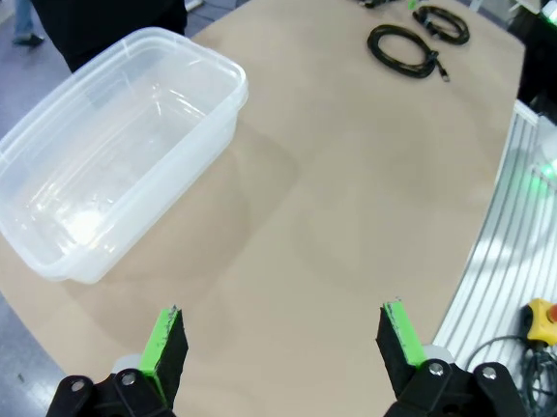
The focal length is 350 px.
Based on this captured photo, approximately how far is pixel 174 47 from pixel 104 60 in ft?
0.328

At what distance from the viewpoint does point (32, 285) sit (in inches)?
14.80

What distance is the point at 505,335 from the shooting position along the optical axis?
0.543m

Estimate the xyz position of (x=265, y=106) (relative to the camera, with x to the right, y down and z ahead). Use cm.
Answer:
(-2.1, -15.9, 53.0)

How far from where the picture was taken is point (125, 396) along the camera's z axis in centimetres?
8.2

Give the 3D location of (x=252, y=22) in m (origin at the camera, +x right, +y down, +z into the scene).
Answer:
(-0.051, -0.368, 0.624)

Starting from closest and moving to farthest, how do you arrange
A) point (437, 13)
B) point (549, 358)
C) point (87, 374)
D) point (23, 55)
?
point (87, 374) → point (549, 358) → point (437, 13) → point (23, 55)

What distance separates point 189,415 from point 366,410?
0.203 metres

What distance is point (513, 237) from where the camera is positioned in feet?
2.085

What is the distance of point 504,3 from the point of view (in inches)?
85.26

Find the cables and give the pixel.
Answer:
[404, 50]

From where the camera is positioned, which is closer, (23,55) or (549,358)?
(549,358)

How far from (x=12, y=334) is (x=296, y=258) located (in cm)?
144.0

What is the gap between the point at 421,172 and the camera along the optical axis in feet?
1.648

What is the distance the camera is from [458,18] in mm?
703

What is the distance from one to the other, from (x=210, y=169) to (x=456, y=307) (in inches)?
19.15

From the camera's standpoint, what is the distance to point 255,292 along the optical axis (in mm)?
405

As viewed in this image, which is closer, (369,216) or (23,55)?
(369,216)
